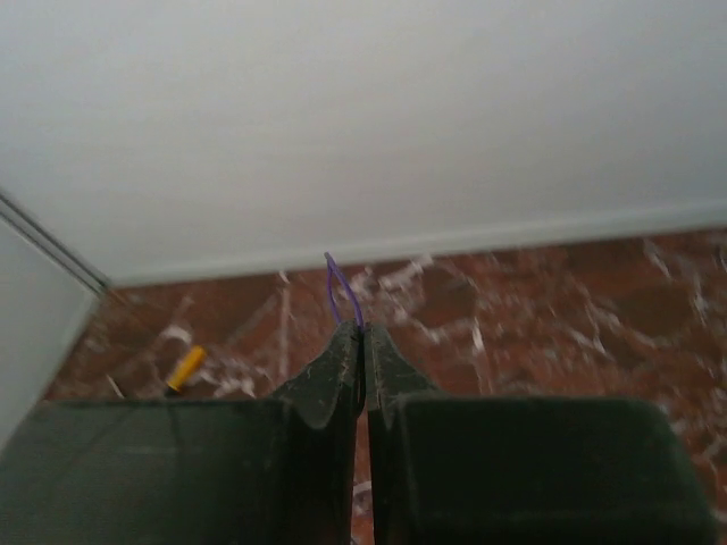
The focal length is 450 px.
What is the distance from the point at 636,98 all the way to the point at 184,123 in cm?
55.2

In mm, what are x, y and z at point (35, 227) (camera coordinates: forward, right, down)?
(799, -600, -87)

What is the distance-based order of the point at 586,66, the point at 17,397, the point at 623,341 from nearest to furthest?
the point at 586,66, the point at 623,341, the point at 17,397

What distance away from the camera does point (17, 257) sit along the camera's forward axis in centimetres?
79.2

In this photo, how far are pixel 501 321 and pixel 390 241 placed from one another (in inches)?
8.97

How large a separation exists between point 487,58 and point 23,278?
33.51 inches

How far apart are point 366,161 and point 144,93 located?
294 mm

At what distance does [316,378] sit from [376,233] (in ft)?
2.08

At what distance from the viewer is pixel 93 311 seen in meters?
0.86

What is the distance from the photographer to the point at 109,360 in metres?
0.76

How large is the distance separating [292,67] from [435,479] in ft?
1.79

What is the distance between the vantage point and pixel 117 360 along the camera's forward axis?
755mm

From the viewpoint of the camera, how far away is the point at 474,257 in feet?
2.19

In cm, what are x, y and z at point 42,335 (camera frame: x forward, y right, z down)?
(82.0, -60.3, 11.1)

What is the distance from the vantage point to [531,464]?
3.3 centimetres

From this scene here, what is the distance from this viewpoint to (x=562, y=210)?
63.8cm

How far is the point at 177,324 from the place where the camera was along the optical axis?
76.7 cm

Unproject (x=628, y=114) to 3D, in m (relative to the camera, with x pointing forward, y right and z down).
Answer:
(0.511, 0.304, -0.187)

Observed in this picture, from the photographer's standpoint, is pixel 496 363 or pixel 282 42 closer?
pixel 282 42

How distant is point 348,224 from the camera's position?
27.91 inches

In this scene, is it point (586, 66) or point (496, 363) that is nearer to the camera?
point (586, 66)

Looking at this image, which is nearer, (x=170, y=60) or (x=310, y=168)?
(x=170, y=60)

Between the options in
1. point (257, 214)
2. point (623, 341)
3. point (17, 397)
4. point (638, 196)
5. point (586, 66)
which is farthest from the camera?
point (17, 397)
